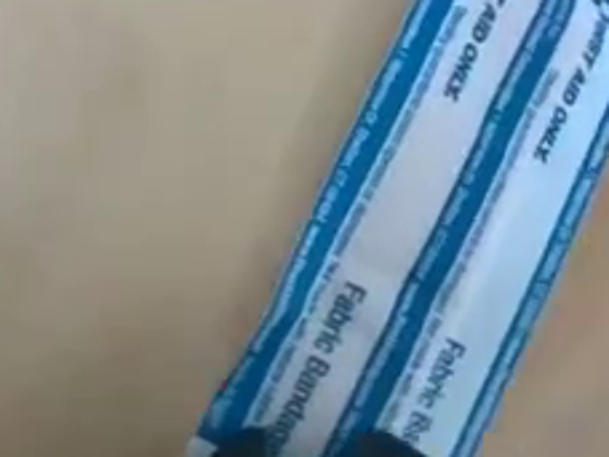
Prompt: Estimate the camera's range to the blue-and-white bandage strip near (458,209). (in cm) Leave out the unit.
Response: 11.0

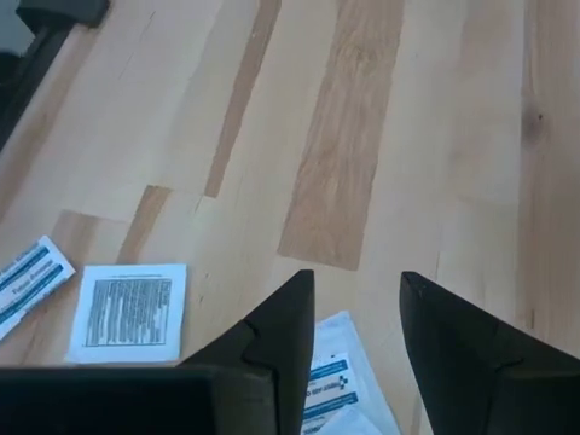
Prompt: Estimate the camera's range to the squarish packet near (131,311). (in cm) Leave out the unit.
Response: 20.8

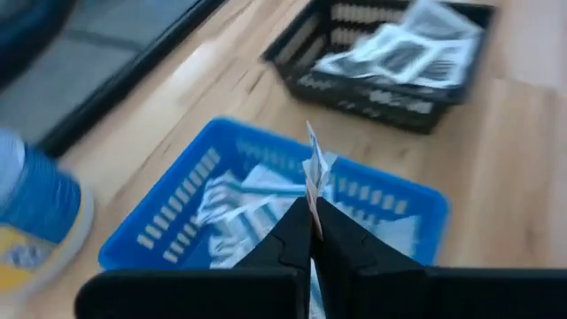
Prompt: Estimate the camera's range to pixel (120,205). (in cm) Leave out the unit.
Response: 24.9

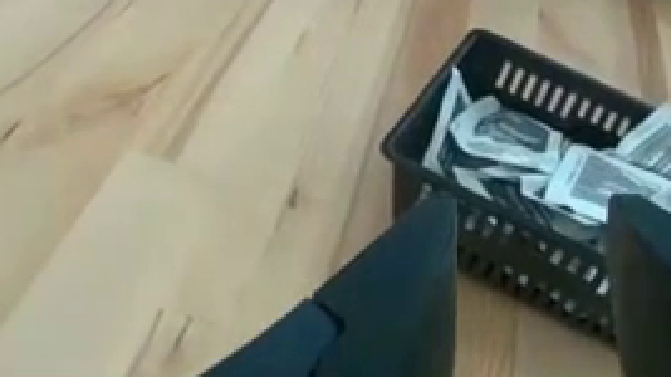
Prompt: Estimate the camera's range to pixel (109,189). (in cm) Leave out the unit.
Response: 35.2

